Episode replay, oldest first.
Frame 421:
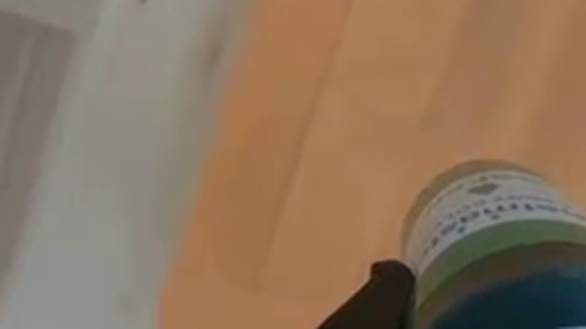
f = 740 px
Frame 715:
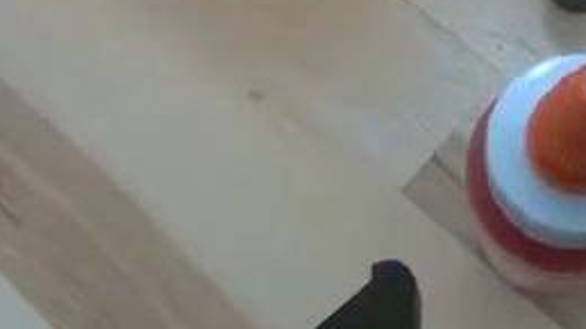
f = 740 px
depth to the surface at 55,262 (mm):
226
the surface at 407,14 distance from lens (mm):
212
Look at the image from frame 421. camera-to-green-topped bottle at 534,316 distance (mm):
70
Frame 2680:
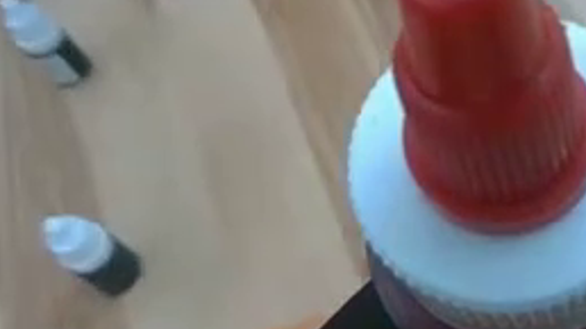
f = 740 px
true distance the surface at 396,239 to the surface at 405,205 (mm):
3
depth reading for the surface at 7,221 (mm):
338
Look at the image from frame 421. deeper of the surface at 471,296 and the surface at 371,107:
surface at 371,107
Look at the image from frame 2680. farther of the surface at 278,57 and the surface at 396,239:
surface at 278,57
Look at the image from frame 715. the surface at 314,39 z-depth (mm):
218
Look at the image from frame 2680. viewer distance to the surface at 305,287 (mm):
287
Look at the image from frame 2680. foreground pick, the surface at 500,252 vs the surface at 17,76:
surface at 500,252
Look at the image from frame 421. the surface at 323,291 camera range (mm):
327
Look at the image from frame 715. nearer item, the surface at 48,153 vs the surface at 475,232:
surface at 475,232
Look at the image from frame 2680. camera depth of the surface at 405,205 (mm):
69
